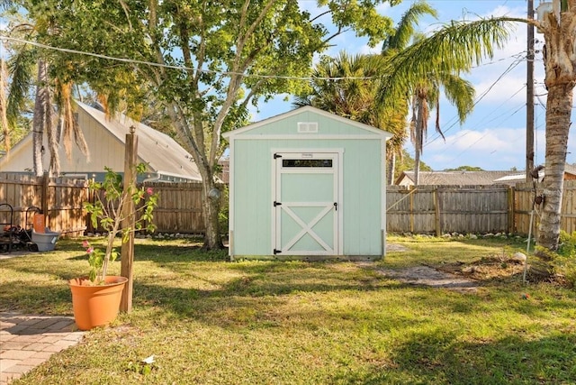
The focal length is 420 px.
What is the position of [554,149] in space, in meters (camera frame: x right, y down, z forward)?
(3.78, -0.61, 5.94)

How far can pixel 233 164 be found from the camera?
26.8 ft

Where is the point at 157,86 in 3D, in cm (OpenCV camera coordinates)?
(-290, -237, 934)

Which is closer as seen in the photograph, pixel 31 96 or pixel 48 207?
pixel 48 207

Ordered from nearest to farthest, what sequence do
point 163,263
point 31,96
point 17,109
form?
point 163,263, point 17,109, point 31,96

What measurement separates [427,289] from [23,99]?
1428 centimetres

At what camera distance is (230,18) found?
883 centimetres

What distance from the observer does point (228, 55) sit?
10.3m

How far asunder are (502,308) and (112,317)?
164 inches

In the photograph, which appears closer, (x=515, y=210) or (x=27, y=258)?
(x=27, y=258)

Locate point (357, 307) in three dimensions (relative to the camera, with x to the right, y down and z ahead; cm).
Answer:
(78, 129, 470)

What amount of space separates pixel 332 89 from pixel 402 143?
3449 mm

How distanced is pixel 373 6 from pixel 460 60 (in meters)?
3.82

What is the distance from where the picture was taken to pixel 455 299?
5.09 m

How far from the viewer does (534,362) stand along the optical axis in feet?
10.6

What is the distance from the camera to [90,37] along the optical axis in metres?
8.64

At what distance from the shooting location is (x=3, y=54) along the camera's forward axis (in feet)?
39.5

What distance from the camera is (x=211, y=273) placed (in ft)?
22.3

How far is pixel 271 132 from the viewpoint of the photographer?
8148 mm

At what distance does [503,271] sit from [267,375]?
16.7ft

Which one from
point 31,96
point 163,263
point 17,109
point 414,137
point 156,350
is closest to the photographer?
point 156,350

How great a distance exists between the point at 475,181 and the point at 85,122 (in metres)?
27.2

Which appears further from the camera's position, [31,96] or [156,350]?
[31,96]
